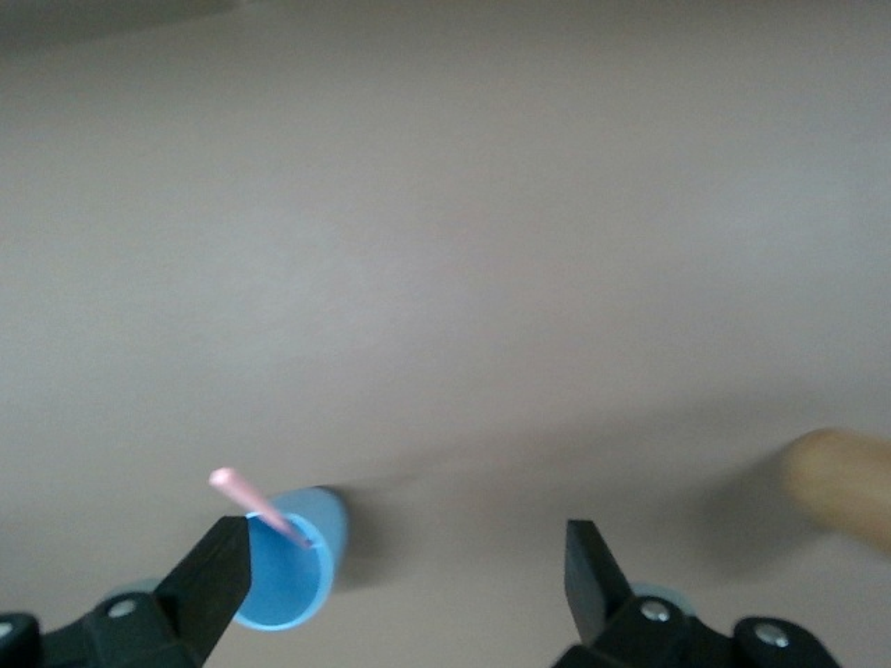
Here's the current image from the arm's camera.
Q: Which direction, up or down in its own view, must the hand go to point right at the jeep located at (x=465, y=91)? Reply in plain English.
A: This photo doesn't show any jeep.
Q: Where in the image do you see the cup, and how far from the camera (in centimeters)?
A: (x=290, y=579), 39 centimetres
